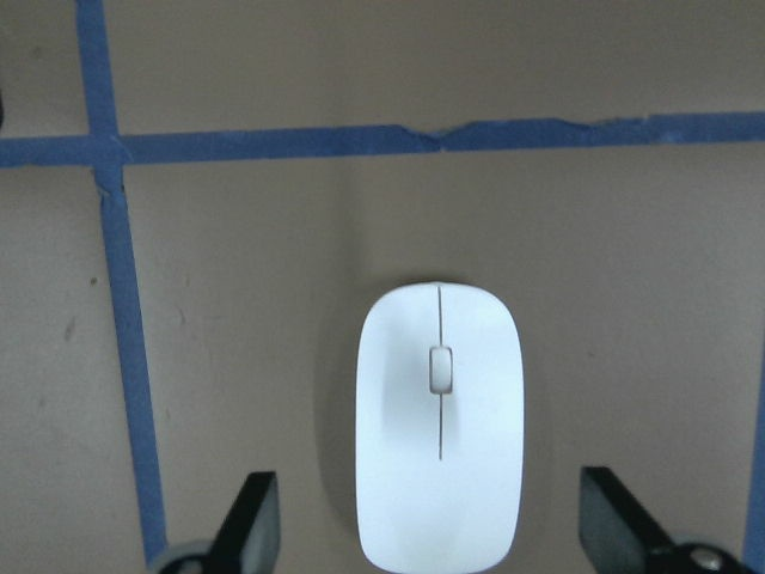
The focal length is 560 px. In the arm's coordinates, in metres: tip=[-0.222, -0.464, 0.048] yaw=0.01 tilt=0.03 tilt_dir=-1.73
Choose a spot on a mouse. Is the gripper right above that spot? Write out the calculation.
Mouse: pixel (439, 370)
Where the gripper would land: (419, 436)
Offset right in the picture ≈ 0.007 m
Offset up in the picture ≈ 0.024 m
Picture right, in the arm's axes = (cos(yaw), sin(yaw)) = (cos(0.01), sin(0.01)) = (1.000, 0.010)
Picture up, in the arm's axes = (-sin(yaw), cos(yaw)) = (-0.010, 1.000)
Move = offset right × picture right + offset up × picture up = 0.007 × (1.000, 0.010) + 0.024 × (-0.010, 1.000) = (0.007, 0.024) m
Target = tip + move = (-0.222, -0.464) + (0.007, 0.024) = (-0.215, -0.440) m
Distance to move = √(0.007² + 0.024²) = 0.025 m
Lined up (within 0.02 m)? 0.025 ≥ 0.02, so no
